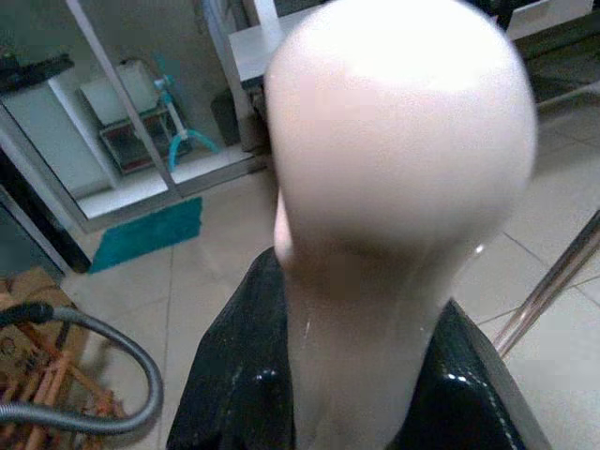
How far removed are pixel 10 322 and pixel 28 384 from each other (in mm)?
208

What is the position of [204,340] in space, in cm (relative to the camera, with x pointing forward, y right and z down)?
(6.8, -1.8, 2.1)

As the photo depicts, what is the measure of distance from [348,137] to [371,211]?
0.033ft

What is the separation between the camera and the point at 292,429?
0.064 m

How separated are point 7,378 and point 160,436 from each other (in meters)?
0.369

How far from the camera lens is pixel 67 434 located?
907 mm

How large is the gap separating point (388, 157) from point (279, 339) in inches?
1.25

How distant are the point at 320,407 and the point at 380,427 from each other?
0.40 inches

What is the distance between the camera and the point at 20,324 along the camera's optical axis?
0.810 metres

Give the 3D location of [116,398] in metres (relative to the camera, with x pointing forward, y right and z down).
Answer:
(1.020, -0.503, 0.470)

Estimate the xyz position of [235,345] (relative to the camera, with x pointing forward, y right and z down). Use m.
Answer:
(0.060, -0.011, 0.019)

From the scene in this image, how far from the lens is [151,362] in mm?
1029

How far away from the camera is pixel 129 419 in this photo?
862 millimetres

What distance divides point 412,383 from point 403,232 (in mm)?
25

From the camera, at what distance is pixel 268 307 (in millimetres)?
62

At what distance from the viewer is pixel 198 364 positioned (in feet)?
0.208

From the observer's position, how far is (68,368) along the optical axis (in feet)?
2.892

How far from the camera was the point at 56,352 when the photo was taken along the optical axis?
2.836 ft
